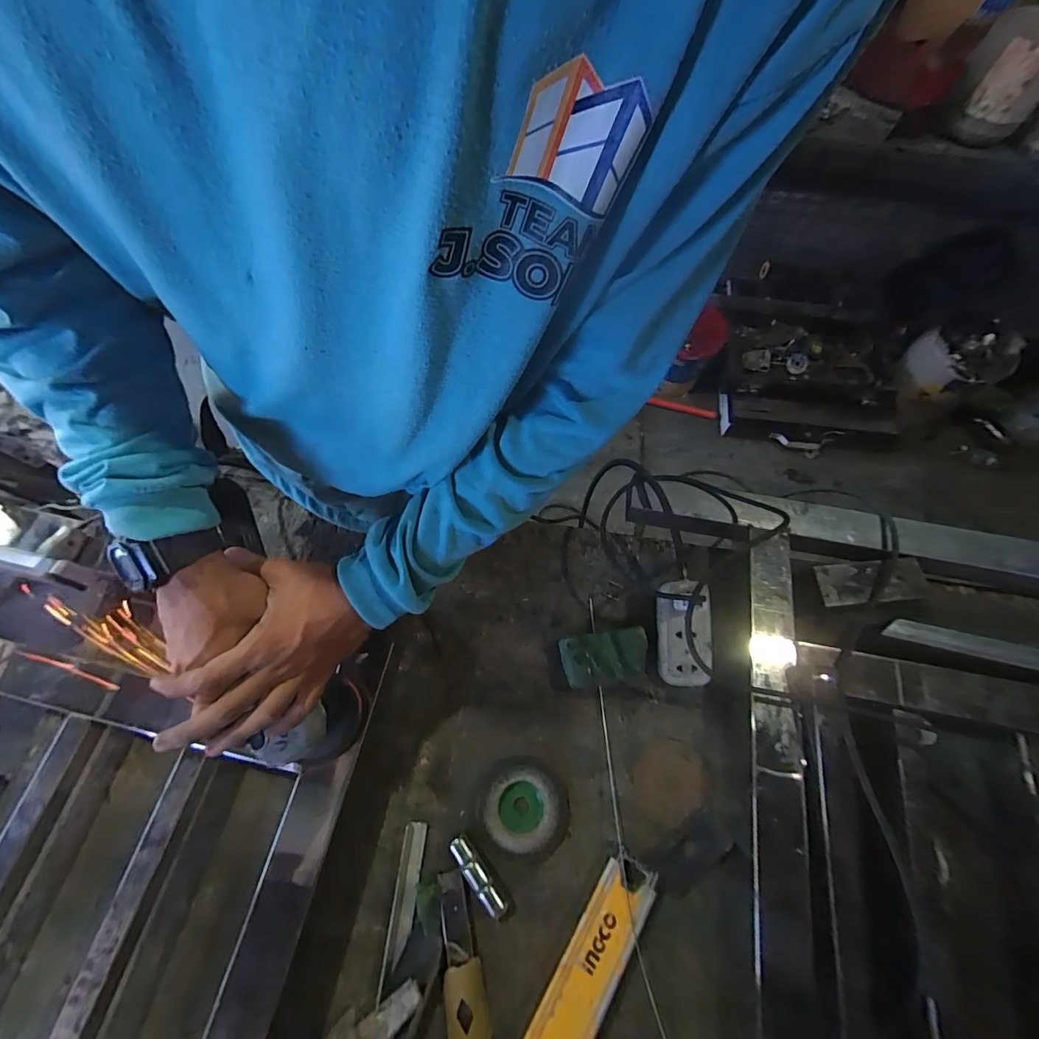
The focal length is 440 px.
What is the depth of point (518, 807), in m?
0.464
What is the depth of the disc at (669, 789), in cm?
49.4
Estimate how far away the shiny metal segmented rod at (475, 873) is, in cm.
45.0
